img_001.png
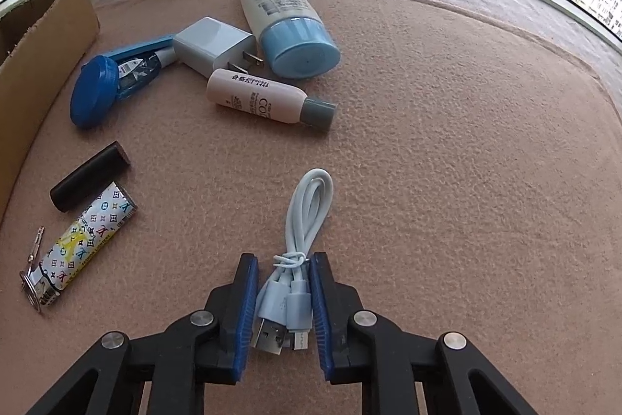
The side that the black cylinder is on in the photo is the left.
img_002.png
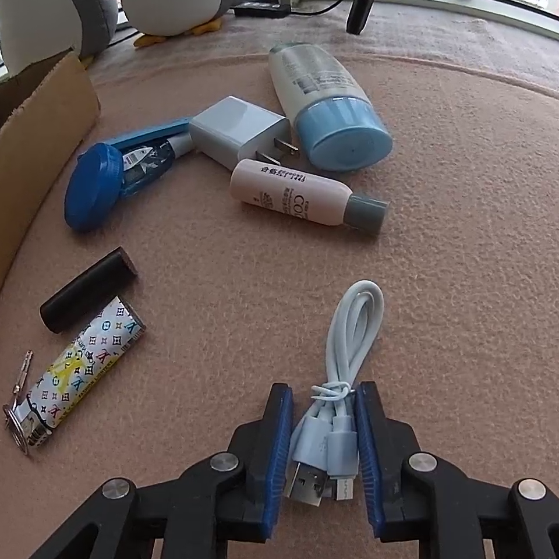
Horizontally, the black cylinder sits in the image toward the left.
